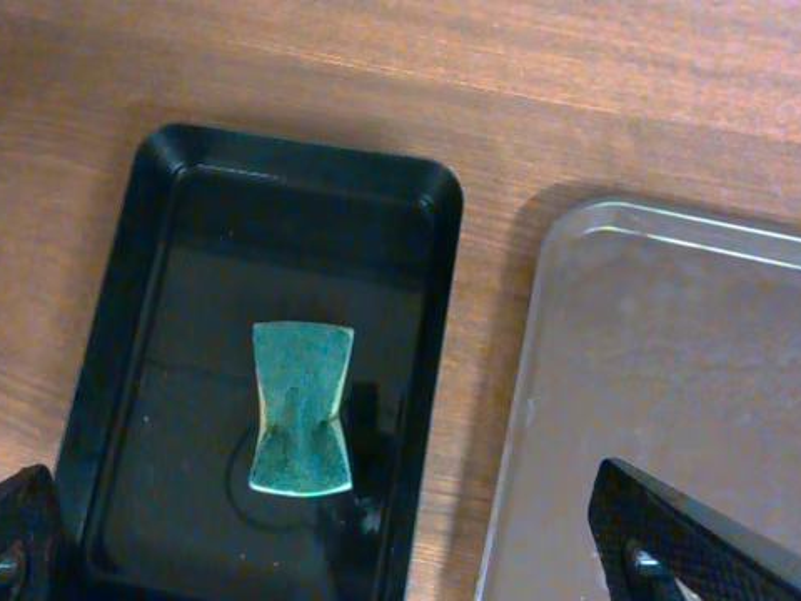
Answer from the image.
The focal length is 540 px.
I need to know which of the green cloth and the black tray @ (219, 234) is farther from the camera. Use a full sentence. Of the green cloth and the black tray @ (219, 234), the more distant from the viewpoint is the black tray.
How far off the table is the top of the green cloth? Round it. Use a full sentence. The top of the green cloth is 3 cm above the table.
